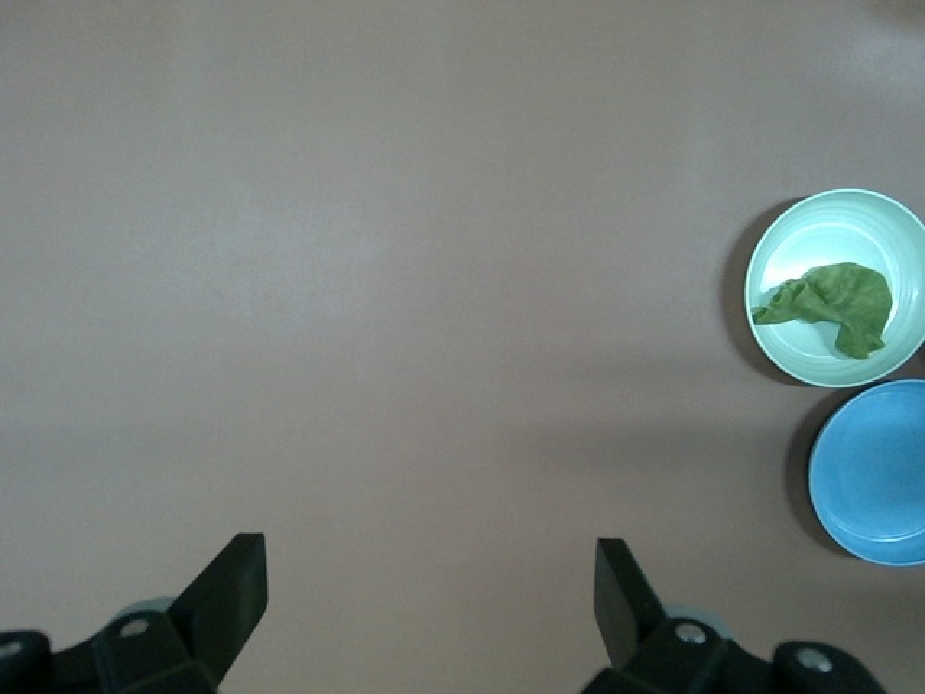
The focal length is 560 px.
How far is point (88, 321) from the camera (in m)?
0.578
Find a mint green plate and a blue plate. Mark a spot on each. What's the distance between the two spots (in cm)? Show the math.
Mint green plate: pixel (830, 227), depth ≈ 57.5 cm
Blue plate: pixel (869, 451), depth ≈ 59.6 cm
Offset across the image ≈ 24.2 cm
Depth offset = 59.6 − 57.5 = 2.1 cm
Total distance = √(offset across the image² + depth offset²) = √(24.2² + 2.1²) = 24.3 cm
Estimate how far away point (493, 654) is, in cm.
61.0
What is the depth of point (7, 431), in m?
0.585
